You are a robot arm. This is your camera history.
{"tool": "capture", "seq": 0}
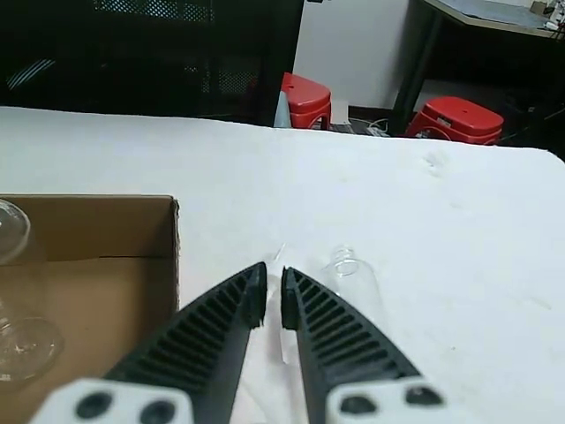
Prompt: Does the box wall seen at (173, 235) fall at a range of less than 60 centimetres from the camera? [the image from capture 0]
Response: yes

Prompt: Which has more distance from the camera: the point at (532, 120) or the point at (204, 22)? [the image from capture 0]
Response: the point at (532, 120)

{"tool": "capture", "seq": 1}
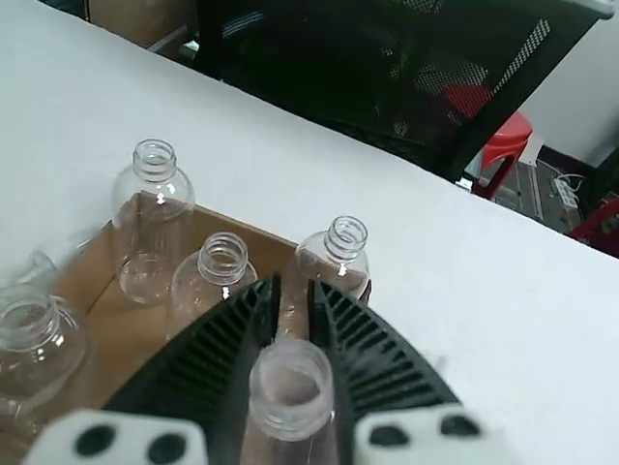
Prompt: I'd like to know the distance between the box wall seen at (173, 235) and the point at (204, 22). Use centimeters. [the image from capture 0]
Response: around 36.0 centimetres

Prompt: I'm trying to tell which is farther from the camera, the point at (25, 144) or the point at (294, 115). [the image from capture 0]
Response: the point at (294, 115)

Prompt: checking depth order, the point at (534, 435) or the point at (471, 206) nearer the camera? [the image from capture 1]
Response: the point at (534, 435)

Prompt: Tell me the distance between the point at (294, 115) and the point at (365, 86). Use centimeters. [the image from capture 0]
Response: around 96.1 centimetres

